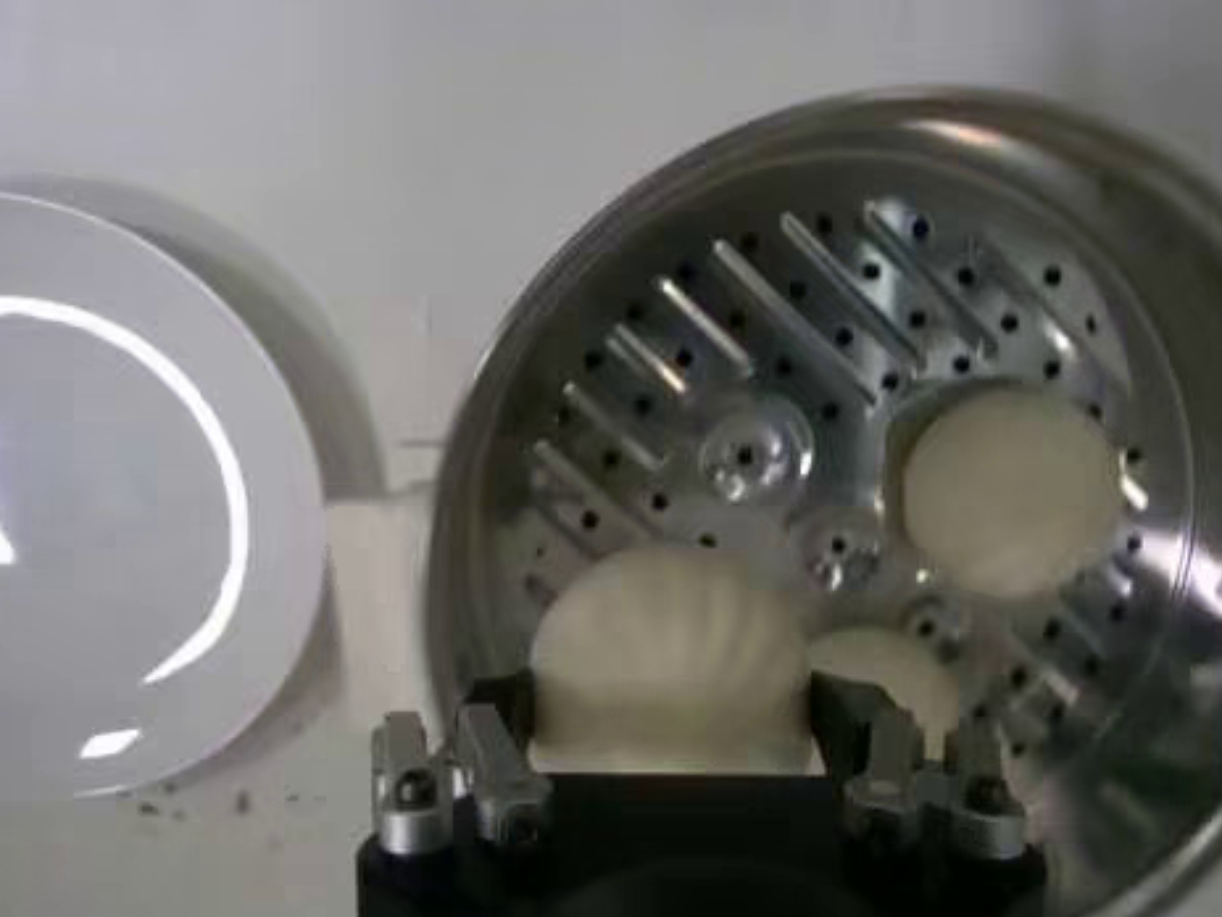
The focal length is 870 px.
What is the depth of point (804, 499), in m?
0.334
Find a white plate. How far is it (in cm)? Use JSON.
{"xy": [9, 349], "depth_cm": 44.2}
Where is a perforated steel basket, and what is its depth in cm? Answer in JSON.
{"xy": [904, 246], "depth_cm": 31.3}
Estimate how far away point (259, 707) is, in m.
0.472
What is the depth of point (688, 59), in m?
0.434
